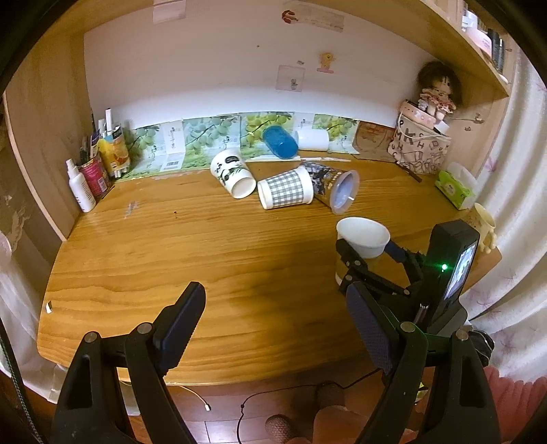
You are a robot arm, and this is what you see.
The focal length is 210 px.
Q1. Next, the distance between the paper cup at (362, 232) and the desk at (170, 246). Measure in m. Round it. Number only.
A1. 0.29

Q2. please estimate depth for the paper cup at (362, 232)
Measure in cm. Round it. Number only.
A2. 25

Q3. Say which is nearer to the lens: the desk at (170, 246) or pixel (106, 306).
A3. pixel (106, 306)

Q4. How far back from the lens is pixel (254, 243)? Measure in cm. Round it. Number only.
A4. 34

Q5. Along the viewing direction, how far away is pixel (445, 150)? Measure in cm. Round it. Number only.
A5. 53

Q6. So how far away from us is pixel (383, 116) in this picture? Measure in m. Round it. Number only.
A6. 0.57

